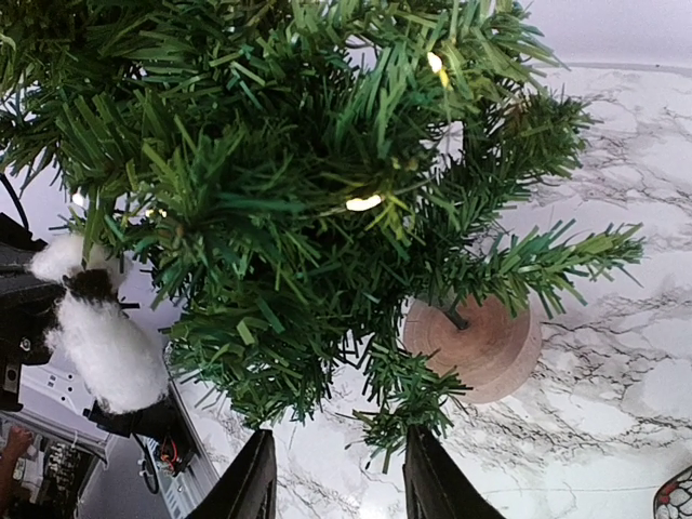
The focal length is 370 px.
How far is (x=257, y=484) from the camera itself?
2.88 inches

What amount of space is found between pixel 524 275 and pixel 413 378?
0.067 metres

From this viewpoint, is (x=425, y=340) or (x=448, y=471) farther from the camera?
(x=425, y=340)

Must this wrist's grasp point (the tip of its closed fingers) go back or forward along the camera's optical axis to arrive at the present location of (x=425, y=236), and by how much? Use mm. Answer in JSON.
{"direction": "forward", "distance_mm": 99}

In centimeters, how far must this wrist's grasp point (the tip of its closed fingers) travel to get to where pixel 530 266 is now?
10.2

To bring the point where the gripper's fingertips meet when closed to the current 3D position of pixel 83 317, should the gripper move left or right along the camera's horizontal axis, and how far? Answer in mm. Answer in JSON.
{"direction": "left", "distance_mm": 82}

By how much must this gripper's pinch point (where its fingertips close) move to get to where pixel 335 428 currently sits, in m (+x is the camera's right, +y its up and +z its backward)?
(-0.003, -0.122, -0.257)

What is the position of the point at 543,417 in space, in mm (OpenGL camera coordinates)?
(158, -123, -237)

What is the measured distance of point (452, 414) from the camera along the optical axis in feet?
0.940

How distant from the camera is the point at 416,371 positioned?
162 mm

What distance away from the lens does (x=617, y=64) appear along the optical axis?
0.343 m

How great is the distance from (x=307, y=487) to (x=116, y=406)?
0.964ft

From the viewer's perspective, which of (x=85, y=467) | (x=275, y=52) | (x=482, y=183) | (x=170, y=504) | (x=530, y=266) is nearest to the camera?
(x=275, y=52)

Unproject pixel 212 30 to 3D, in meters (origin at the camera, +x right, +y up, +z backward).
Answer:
(-0.040, 0.072, -0.100)

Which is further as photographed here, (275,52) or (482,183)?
(482,183)

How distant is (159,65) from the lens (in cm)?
10.7

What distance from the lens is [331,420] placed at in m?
0.361

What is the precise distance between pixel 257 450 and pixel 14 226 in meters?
0.203

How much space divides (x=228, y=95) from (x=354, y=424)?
321 millimetres

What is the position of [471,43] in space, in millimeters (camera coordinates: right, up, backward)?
(36, 57, -84)

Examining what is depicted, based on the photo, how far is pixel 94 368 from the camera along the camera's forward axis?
99mm

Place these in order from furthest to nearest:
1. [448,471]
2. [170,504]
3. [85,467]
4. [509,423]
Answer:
[85,467] > [170,504] > [509,423] > [448,471]

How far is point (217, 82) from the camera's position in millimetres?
110

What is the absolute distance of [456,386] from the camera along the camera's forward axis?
0.499 feet

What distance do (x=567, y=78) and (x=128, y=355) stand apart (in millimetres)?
541

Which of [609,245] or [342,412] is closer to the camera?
[609,245]

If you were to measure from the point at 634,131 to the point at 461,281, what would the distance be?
322 millimetres
